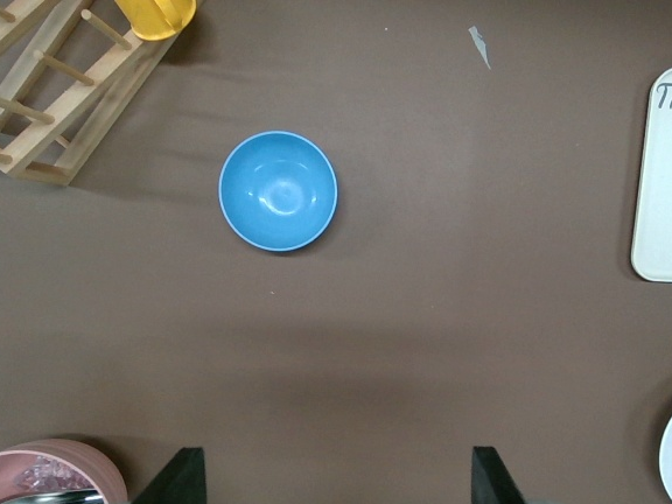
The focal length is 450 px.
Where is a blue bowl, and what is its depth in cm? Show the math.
Position in the image: (278, 181)
Edge pixels: (278, 131), (278, 250)
Size in pixels = 250 - 131 = 119 px
Real size ≈ 13.6 cm
Depth = focal length * real size / size in pixels = 450 * 13.6 / 119 = 51.4 cm
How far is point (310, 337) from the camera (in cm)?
58.7
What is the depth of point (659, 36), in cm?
55.2
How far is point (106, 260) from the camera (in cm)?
57.0
